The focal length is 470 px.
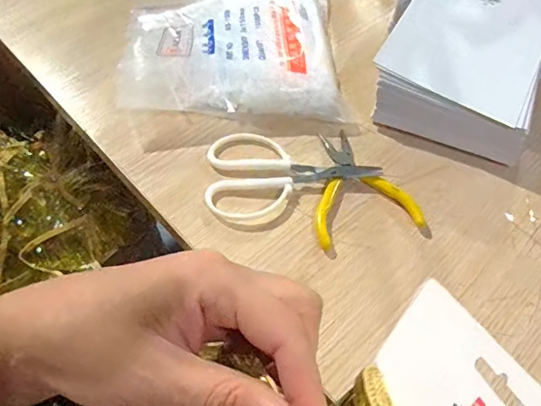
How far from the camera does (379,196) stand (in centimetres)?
39.5

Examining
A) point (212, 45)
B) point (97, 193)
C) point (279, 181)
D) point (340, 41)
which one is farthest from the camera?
point (97, 193)

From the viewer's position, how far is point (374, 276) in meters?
0.36

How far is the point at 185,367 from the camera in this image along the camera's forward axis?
177mm

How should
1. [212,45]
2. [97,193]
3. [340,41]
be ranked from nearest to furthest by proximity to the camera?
[212,45]
[340,41]
[97,193]

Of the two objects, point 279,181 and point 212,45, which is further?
point 212,45

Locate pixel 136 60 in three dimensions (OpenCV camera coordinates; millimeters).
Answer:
(-123, -131, 431)

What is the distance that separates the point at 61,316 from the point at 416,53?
36.1cm

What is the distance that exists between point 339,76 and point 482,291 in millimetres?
243

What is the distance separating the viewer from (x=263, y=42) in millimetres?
441

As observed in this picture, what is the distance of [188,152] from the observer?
414 millimetres

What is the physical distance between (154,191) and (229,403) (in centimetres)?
25.1

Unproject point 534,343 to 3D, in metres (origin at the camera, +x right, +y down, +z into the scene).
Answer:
(0.192, 0.102, 0.338)

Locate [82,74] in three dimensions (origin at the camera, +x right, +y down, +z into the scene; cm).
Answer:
(-18.3, -12.5, 46.0)

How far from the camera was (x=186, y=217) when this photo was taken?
15.05 inches

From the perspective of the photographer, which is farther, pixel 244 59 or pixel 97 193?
pixel 97 193

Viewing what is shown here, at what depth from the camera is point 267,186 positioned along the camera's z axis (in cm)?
39.2

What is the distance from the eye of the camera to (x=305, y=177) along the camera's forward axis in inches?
15.59

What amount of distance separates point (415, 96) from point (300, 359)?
298 mm

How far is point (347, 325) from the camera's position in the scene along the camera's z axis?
33.9cm

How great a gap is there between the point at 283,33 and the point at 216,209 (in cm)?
19.0

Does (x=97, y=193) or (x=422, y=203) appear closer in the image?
(x=422, y=203)

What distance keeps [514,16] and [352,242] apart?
0.929ft
